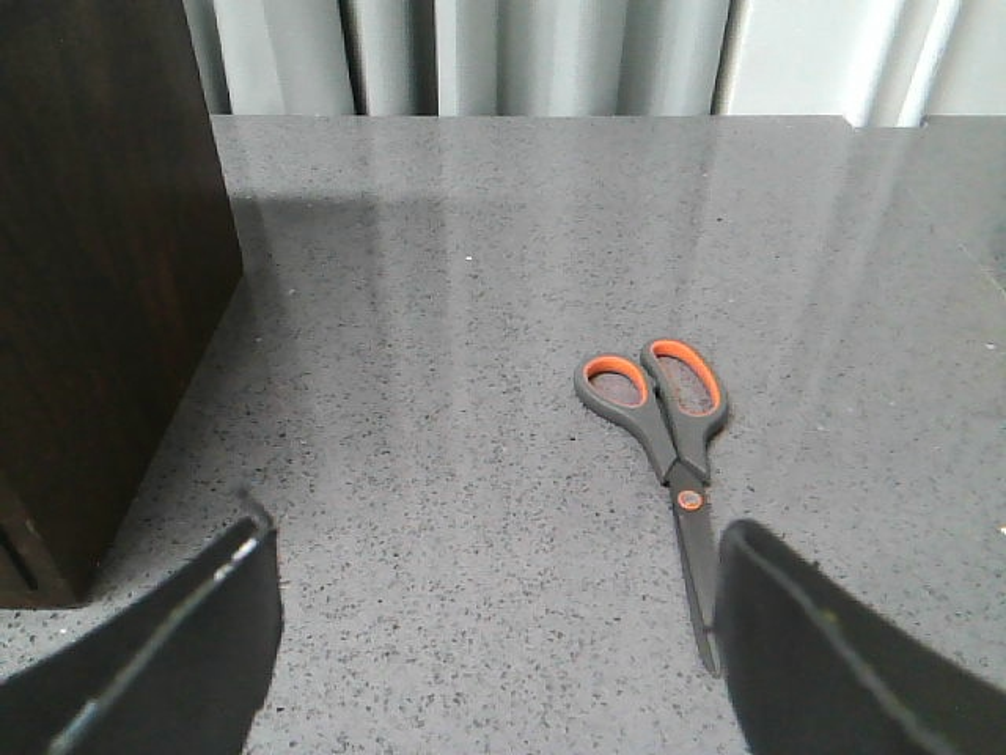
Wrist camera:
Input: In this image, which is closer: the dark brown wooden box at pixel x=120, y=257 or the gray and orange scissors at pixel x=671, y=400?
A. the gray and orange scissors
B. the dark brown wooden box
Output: B.
